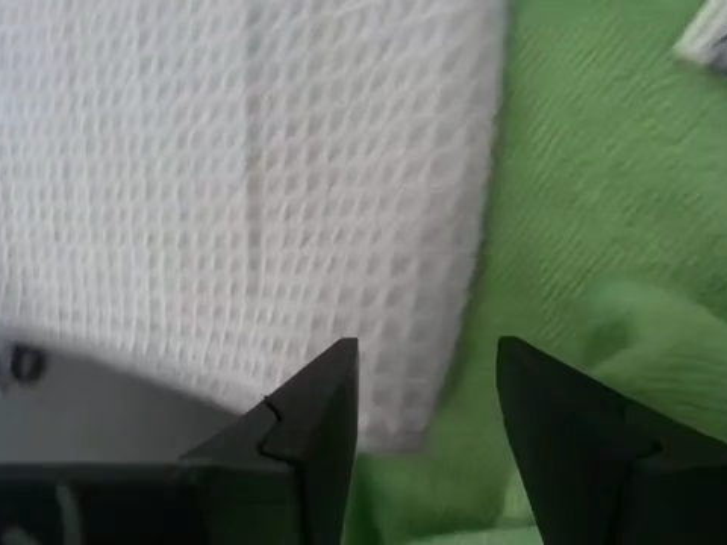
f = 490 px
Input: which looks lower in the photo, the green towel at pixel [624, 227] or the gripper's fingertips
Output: the gripper's fingertips
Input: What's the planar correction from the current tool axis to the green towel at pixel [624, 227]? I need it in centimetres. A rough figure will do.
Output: right: 4 centimetres and up: 3 centimetres
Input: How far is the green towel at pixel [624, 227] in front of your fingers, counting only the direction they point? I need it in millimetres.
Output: 6 millimetres
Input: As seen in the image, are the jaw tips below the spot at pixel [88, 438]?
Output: no
